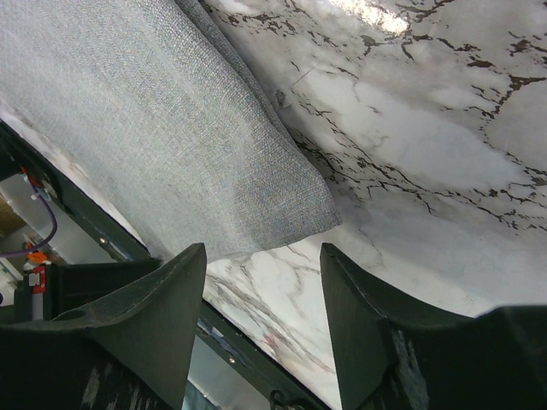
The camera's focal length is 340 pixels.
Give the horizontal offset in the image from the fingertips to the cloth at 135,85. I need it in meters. Left: 0.072 m
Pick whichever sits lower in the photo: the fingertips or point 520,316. Point 520,316
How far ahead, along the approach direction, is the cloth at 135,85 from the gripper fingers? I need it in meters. 0.092 m
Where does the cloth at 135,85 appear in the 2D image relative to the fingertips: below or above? Above
